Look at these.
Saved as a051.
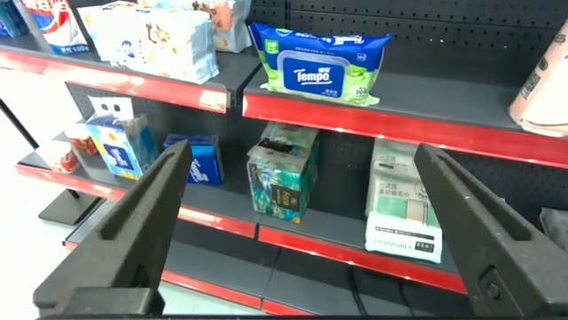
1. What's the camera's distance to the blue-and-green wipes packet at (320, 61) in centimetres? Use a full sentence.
Judging by eye, the blue-and-green wipes packet at (320, 61) is 42.6 cm from the camera.
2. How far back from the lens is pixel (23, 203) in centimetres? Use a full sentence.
Pixel (23, 203) appears at a camera distance of 134.7 cm.
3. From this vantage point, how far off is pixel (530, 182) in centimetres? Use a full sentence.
Pixel (530, 182) appears at a camera distance of 79.7 cm.
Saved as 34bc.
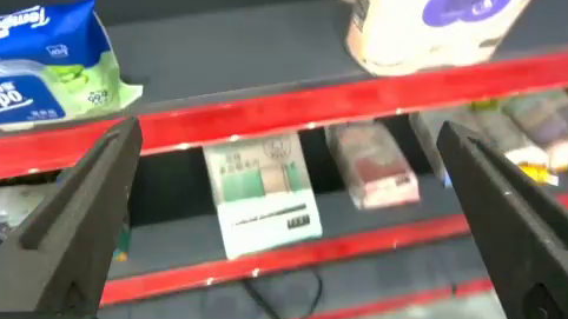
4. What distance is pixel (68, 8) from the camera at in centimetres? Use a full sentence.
The distance from the camera to pixel (68, 8) is 26.6 cm.
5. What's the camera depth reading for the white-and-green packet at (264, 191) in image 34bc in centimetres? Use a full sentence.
The distance between the lens and the white-and-green packet at (264, 191) in image 34bc is 68.1 cm.
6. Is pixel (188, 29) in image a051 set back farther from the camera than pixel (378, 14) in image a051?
No
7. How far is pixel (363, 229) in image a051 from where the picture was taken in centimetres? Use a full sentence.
The camera sees pixel (363, 229) in image a051 at a depth of 75.9 cm.
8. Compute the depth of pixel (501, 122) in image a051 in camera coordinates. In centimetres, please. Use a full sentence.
Measured from the camera, pixel (501, 122) in image a051 is 44.2 cm away.
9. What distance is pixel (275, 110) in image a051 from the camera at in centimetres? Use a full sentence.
Along the camera's viewing axis, pixel (275, 110) in image a051 is 49.9 cm out.
